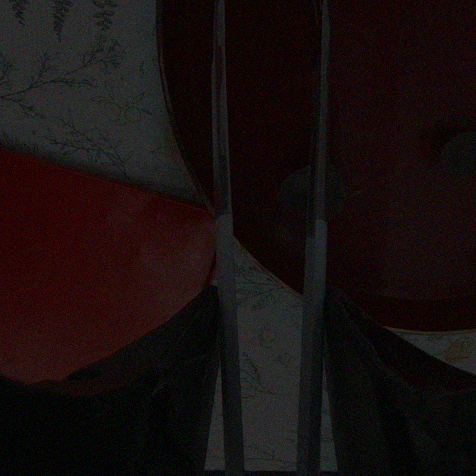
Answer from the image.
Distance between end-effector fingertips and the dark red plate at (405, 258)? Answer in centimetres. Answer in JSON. {"answer_cm": 13.4}
